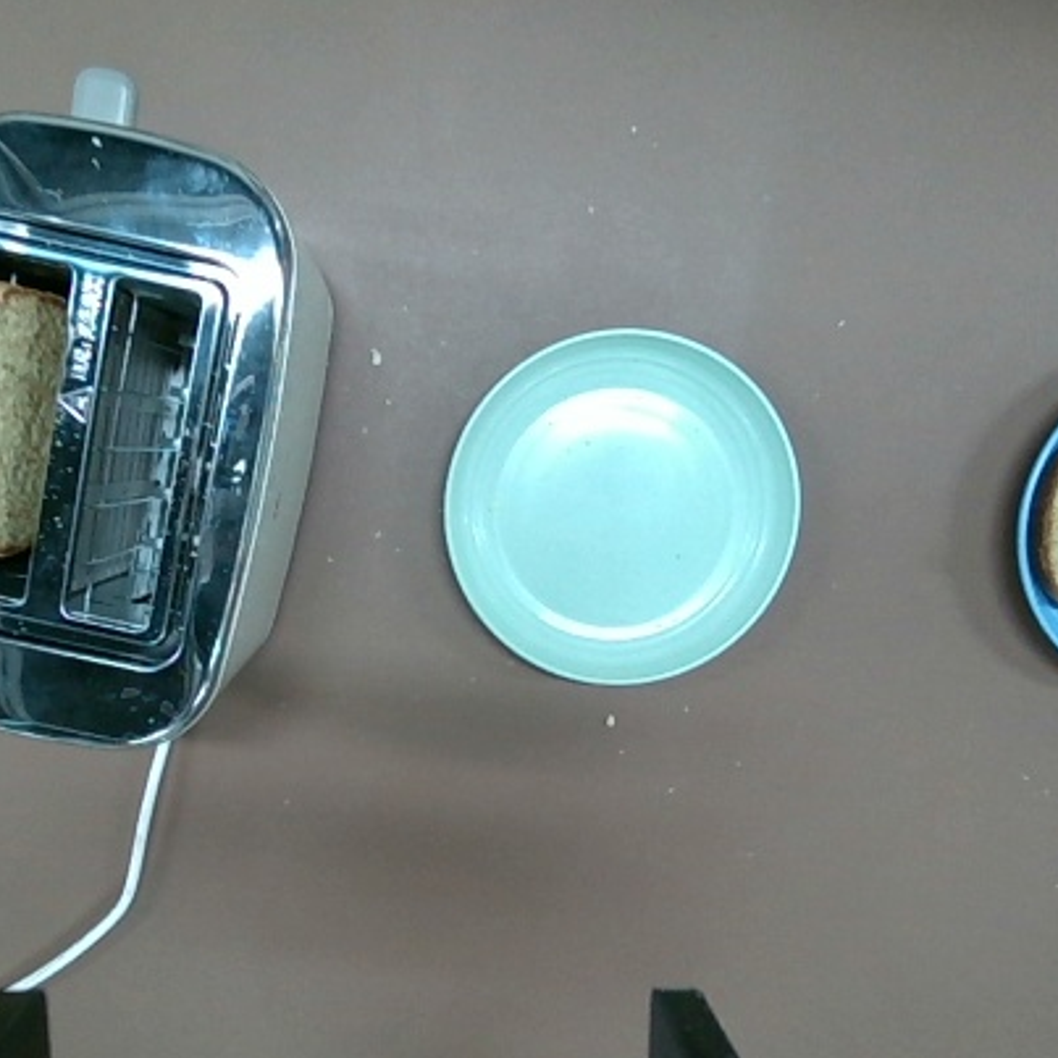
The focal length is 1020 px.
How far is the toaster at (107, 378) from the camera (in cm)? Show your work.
Actual size ≈ 24.6 cm
Edges: (55, 739), (143, 131)
Apparent size = √((143 − 55)² + (739 − 131)²) = 614 px
Distance = focal length × actual size ÷ apparent size = 1020 × 24.6 ÷ 614 = 40.9 cm
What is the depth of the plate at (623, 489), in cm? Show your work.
Actual size ≈ 19.9 cm
Edges: (444, 506), (799, 506)
Apparent size = 799 − 444 = 355 px
Distance = focal length × actual size ÷ apparent size = 1020 × 19.9 ÷ 355 = 57.2 cm
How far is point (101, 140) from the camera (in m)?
0.388
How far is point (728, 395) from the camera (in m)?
0.565
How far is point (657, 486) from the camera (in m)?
0.584
